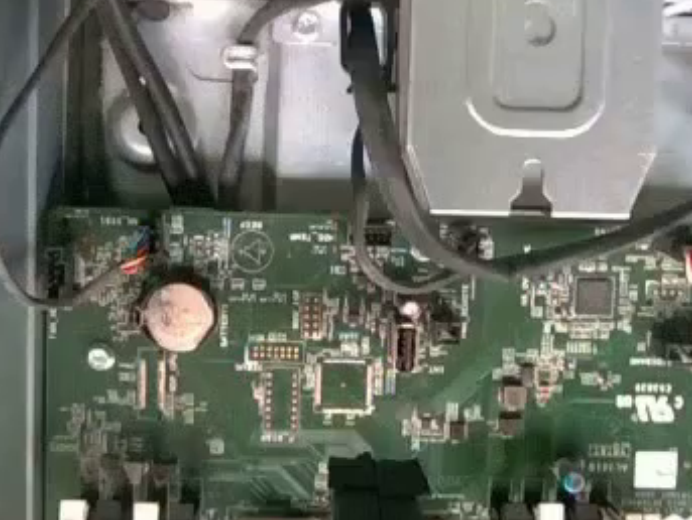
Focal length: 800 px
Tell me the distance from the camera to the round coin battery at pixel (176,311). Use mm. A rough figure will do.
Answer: 230 millimeters
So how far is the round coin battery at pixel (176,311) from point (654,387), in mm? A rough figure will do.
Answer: 148 millimeters
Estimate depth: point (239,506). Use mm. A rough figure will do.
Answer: 247 millimeters
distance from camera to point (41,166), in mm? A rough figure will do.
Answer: 228 millimeters
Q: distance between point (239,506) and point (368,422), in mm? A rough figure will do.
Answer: 46 millimeters
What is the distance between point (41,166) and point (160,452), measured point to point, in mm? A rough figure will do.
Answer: 92 millimeters
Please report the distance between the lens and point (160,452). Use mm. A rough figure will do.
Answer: 242 millimeters
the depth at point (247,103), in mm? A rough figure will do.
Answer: 244 millimeters
